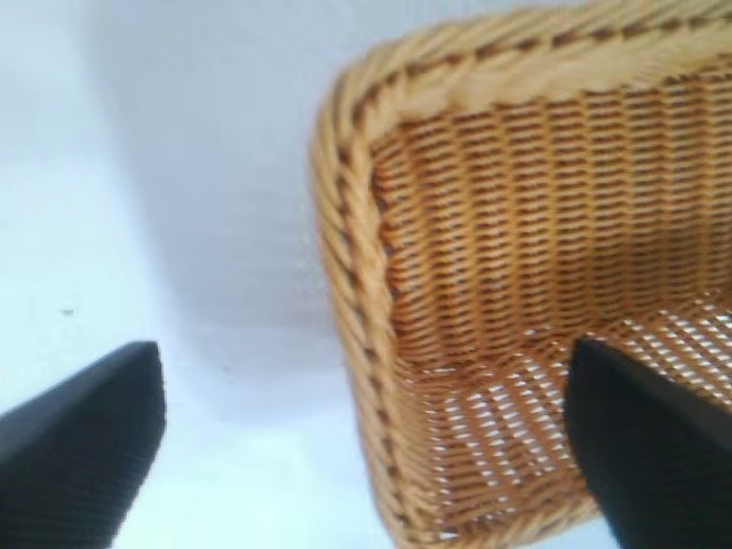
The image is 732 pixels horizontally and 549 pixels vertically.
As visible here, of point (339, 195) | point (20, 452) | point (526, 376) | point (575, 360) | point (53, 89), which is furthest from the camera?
point (526, 376)

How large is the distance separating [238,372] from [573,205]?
0.555 ft

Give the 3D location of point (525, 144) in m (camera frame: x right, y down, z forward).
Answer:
(0.068, -0.049, 0.259)

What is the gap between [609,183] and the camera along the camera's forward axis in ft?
0.907

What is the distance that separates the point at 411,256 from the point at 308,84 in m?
0.084

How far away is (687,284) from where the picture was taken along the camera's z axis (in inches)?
12.31

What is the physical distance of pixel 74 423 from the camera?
0.090 m

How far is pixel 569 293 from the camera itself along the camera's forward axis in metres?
0.293

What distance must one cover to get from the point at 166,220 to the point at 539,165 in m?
0.160

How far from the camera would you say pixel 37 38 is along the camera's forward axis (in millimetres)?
201

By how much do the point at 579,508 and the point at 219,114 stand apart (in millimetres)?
209

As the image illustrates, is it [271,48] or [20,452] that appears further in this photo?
[271,48]

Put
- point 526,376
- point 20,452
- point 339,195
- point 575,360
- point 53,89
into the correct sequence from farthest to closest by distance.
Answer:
point 526,376, point 53,89, point 339,195, point 575,360, point 20,452

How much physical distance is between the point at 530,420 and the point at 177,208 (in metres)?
0.178

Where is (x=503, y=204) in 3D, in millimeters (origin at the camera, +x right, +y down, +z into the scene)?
(59, -24, 261)

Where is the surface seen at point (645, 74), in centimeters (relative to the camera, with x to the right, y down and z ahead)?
(12.0, -8.0, 26.0)

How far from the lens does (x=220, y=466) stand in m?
0.273

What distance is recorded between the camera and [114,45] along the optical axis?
0.685ft

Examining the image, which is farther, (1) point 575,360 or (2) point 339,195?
(2) point 339,195

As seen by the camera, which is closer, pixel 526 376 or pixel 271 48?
pixel 271 48

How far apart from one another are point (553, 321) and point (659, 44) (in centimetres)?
14.8

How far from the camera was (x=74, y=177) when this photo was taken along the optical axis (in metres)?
0.217

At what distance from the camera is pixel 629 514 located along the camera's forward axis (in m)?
0.101
